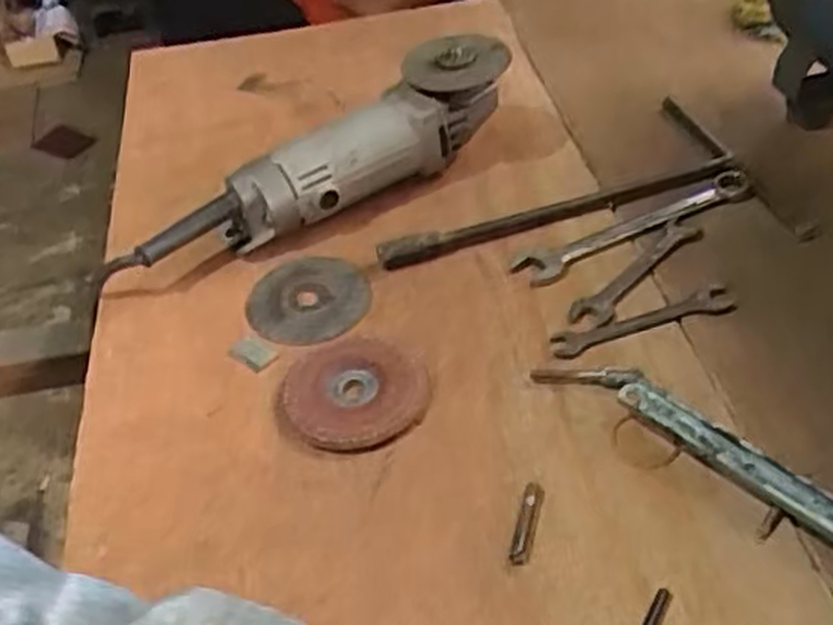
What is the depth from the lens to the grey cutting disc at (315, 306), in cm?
60.7
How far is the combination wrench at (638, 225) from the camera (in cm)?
62.6
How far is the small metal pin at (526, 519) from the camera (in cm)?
46.1
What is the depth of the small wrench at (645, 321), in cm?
56.2
